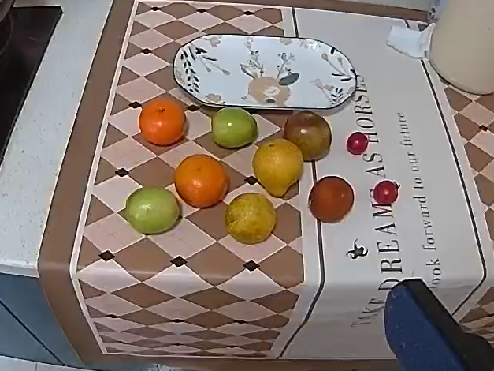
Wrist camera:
Is the left half of the image free of the cream utensil holder at (x=485, y=16)?
A) no
B) yes
B
Sliding the cream utensil holder at (x=485, y=16) straight sideways out of the frame, which way is the shorter trip, left or right?
A) left
B) right
B
